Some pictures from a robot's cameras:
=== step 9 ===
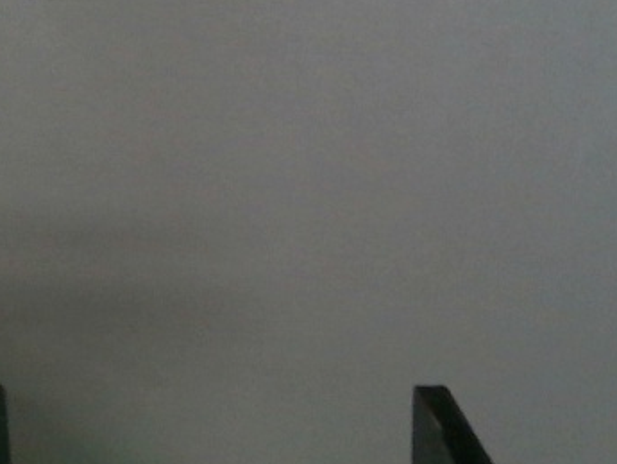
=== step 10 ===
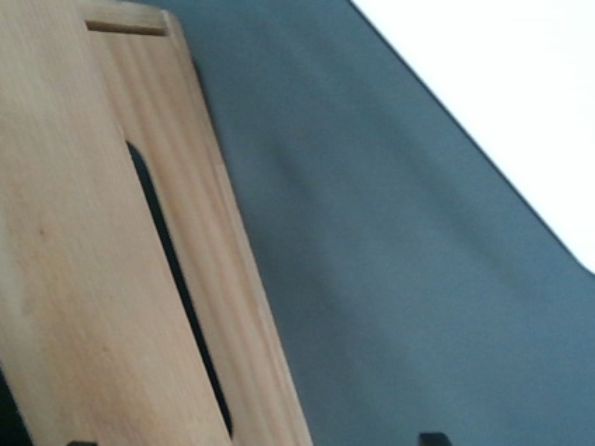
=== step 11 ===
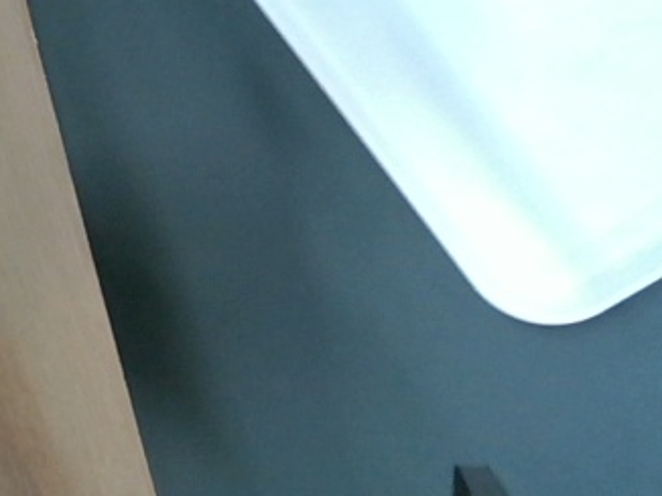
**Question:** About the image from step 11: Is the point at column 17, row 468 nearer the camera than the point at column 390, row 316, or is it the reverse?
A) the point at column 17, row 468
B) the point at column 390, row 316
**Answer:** A) the point at column 17, row 468

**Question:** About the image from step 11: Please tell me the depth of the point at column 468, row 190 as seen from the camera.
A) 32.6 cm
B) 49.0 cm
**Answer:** A) 32.6 cm

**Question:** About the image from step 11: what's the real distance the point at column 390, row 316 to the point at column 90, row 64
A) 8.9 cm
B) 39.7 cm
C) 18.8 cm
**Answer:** C) 18.8 cm

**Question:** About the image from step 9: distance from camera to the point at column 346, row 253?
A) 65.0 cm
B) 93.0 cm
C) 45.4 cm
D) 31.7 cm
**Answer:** A) 65.0 cm

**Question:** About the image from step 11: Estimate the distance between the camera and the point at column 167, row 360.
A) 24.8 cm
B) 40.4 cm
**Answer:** B) 40.4 cm

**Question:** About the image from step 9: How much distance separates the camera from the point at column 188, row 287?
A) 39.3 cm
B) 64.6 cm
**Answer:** B) 64.6 cm

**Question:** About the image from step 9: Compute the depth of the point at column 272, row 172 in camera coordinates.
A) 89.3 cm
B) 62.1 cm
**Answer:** B) 62.1 cm

